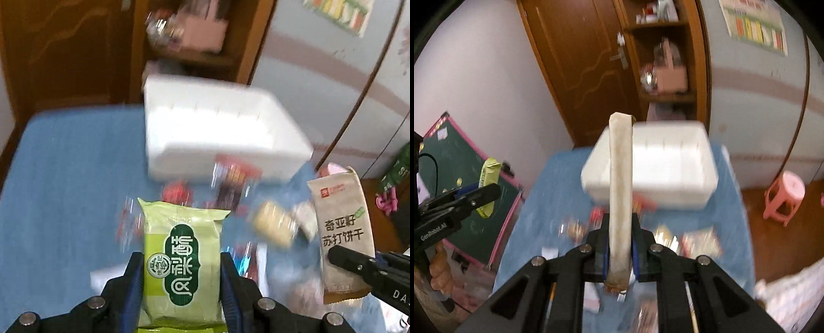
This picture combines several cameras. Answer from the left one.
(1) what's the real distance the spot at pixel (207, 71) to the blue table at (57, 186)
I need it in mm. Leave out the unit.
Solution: 961
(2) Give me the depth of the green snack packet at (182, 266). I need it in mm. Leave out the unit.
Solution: 99
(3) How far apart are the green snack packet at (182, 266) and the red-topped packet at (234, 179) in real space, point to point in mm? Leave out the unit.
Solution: 290
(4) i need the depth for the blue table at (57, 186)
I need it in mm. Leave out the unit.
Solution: 340
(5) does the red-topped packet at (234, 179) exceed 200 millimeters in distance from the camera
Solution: Yes.
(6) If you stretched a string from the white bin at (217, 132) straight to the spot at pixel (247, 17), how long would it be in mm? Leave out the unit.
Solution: 528
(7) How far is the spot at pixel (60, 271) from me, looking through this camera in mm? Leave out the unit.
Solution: 245
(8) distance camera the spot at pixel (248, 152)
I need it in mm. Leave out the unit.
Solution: 387
